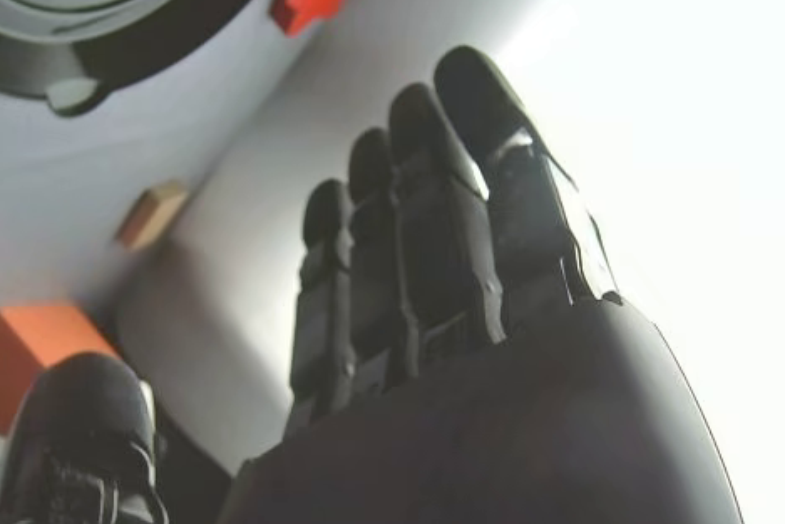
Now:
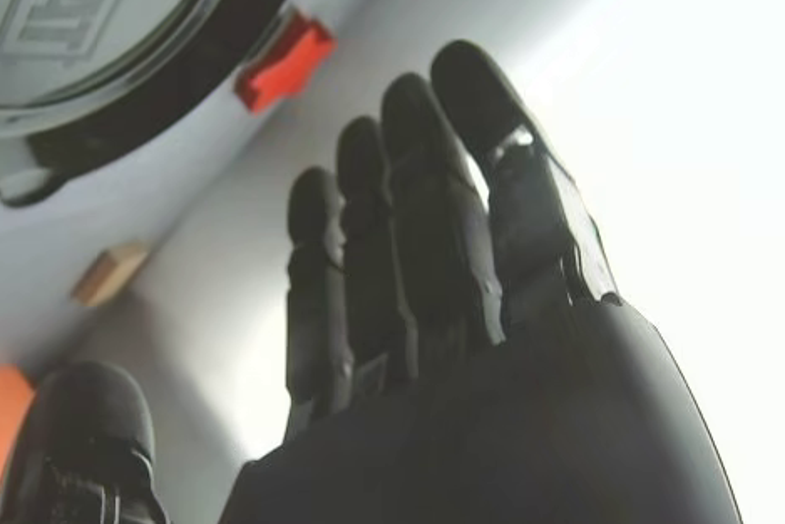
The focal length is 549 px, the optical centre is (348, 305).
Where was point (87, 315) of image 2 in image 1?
[132, 259]
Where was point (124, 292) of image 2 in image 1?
[165, 238]
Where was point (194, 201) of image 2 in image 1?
[233, 140]
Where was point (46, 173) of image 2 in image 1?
[92, 84]
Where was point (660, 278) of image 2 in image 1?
[715, 200]
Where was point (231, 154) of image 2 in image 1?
[268, 89]
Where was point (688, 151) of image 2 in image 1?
[747, 60]
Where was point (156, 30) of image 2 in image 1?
out of view
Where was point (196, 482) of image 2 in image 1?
[242, 426]
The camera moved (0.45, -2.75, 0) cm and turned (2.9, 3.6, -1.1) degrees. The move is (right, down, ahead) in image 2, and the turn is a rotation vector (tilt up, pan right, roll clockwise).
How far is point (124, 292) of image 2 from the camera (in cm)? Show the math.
In image 1: (165, 238)
Lens distortion: small
With the camera's turn undone = (165, 238) rotated by (-2.9, -3.6, 1.1) degrees = (128, 261)
Parallax in y = 261 - 292 = -31 px
Pixels from centre = 261 - 305 = -44 px
Depth = (focal length * move down - pixels from centre * move ahead) / parallax = (549 * (-2.75) - (-44) * 0) / (-31) = (-1509.75 - 0) / (-31) = -1509.75 / (-31) = 48.7 cm
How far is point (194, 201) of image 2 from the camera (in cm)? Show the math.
In image 1: (233, 140)
Lens distortion: small
With the camera's turn undone = (233, 140) rotated by (-2.9, -3.6, 1.1) degrees = (201, 165)
Parallax in y = 165 - 201 = -36 px
Pixels from centre = 165 - 305 = -140 px
Depth = (focal length * move down - pixels from centre * move ahead) / parallax = (549 * (-2.75) - (-140) * 0) / (-36) = (-1509.75 - 0) / (-36) = -1509.75 / (-36) = 41.9 cm
